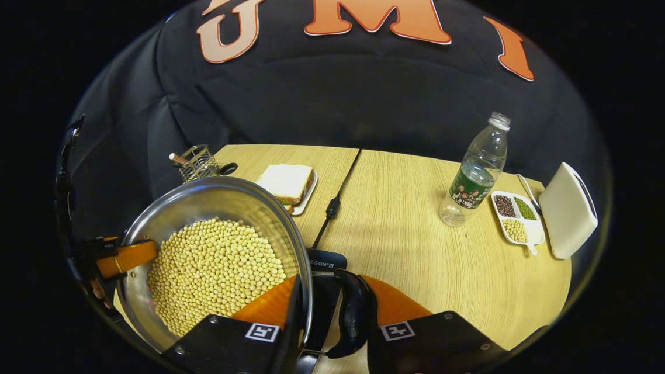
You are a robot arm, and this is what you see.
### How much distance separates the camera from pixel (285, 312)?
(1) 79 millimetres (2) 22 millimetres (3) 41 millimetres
1

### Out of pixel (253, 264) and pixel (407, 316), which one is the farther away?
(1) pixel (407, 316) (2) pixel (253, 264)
2

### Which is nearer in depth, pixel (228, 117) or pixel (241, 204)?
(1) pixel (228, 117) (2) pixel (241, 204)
2

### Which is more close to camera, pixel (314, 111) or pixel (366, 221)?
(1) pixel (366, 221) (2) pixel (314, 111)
1

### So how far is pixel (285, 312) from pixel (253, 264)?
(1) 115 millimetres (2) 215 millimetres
1

